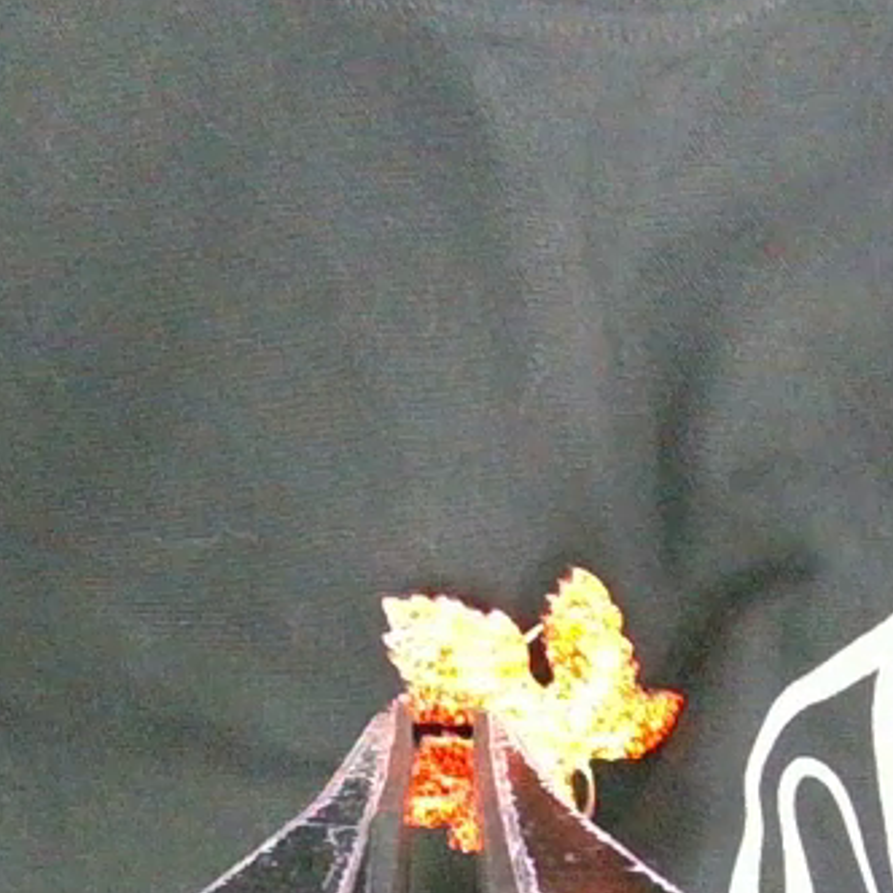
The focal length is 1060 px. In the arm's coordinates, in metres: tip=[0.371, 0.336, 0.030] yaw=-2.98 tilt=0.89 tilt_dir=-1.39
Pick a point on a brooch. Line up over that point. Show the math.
Brooch: pixel (531, 673)
Going straight down, the gripper lands at: (445, 737)
Offset right in the picture: about 0.013 m
Offset up in the picture: about 0.009 m
Picture right, in the arm's axes = (cos(yaw), sin(yaw)) = (cos(-2.98), sin(-2.98)) = (-0.987, -0.161)
Picture up, in the arm's axes = (-sin(yaw), cos(yaw)) = (0.161, -0.987)
Move = offset right * picture right + offset up * picture up = 0.013 * (-0.987, -0.161) + 0.009 * (0.161, -0.987) = (-0.011, -0.011) m
Target = tip + move = (0.371, 0.336) + (-0.011, -0.011) = (0.360, 0.325) m
Length of the move = sqrt((-0.011)^2 + (-0.011)^2) = 0.016 m
Lined up to begin with (within 0.02 m)? 0.016 < 0.02, so yes
